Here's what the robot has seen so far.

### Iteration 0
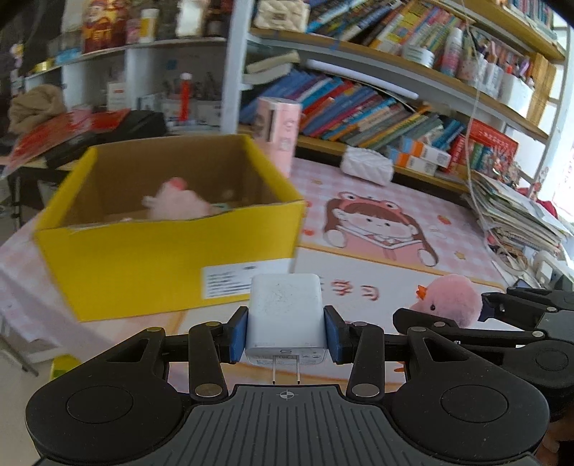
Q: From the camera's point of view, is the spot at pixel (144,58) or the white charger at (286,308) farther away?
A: the spot at pixel (144,58)

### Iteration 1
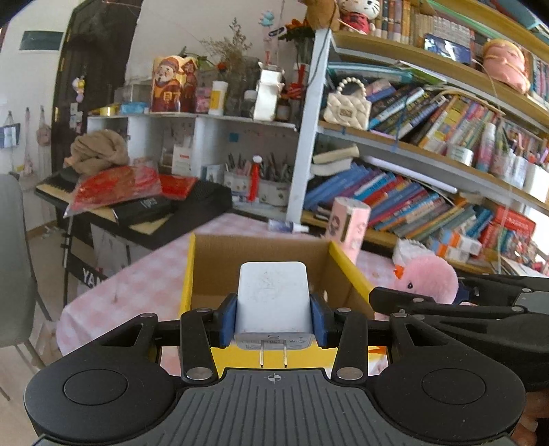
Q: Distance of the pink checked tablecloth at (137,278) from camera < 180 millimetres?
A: no
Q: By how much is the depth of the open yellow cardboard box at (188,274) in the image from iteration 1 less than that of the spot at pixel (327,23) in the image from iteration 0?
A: 217 millimetres
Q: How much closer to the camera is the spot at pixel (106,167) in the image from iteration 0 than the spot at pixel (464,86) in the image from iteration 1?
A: 209 millimetres
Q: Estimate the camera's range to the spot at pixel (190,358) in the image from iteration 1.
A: 66 millimetres
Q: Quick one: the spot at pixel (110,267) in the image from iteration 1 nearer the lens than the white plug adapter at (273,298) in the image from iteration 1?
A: no
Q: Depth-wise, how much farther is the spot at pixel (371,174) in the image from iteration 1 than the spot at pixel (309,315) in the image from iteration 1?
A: 589 millimetres
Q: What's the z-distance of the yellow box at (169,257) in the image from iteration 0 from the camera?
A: 199 millimetres
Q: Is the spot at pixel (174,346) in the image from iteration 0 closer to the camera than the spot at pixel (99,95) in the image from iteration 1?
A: yes
